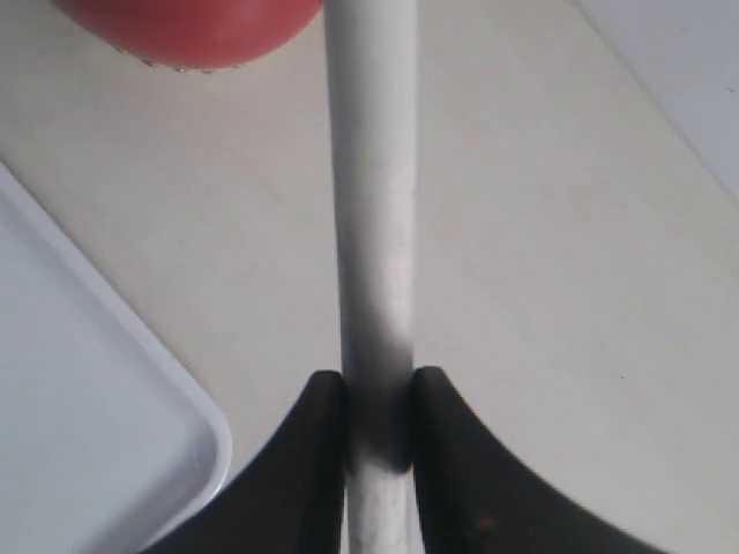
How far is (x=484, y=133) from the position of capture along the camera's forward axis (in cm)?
31.1

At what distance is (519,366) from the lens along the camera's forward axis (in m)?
0.309

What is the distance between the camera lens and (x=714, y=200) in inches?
14.30

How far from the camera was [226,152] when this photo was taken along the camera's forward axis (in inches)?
10.56

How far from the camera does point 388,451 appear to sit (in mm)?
109

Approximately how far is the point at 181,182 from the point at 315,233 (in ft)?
0.217

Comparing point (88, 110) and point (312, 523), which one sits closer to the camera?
point (312, 523)

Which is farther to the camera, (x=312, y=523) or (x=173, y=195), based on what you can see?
(x=173, y=195)

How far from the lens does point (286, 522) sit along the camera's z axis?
0.067 metres

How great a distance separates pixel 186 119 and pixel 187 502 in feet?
0.562

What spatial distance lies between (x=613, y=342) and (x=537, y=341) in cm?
5.0

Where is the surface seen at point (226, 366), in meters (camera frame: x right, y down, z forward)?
(-0.065, 0.052, 0.264)

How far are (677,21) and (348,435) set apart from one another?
11.91 inches

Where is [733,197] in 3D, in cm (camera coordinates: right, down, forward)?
(23.6, -3.7, 37.1)

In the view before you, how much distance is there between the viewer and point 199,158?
264 mm

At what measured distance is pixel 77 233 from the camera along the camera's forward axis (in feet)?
0.814

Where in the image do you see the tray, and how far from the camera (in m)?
(81, 382), 0.245 m

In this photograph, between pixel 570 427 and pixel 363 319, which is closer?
pixel 363 319

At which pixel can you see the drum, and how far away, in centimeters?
[191, 28], 20.4 centimeters
